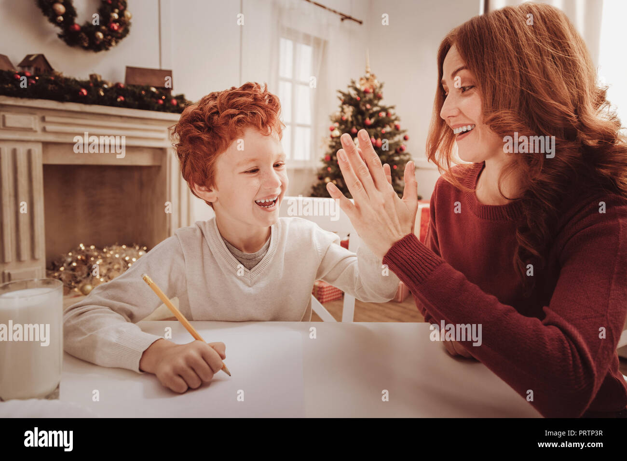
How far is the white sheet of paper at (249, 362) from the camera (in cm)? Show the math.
Edge pixels: (64, 369), (304, 369)
Actual size ≈ 37.2 cm
Apparent size = 304 − 64 = 240 px
Focal length ≈ 410 px
Depth = focal length × actual size / apparent size = 410 × 37.2 / 240 = 63.6 cm
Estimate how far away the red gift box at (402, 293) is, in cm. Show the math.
Edge pixels: (403, 282), (396, 301)
Actual size ≈ 18.2 cm
Apparent size = √((403 − 396)² + (301 − 282)²) = 20 px
Depth = focal length × actual size / apparent size = 410 × 18.2 / 20 = 373.1 cm
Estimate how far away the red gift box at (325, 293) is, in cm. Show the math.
Edge pixels: (314, 283), (342, 297)
Actual size ≈ 27.2 cm
Apparent size = √((342 − 314)² + (297 − 283)²) = 31 px
Depth = focal length × actual size / apparent size = 410 × 27.2 / 31 = 359.7 cm
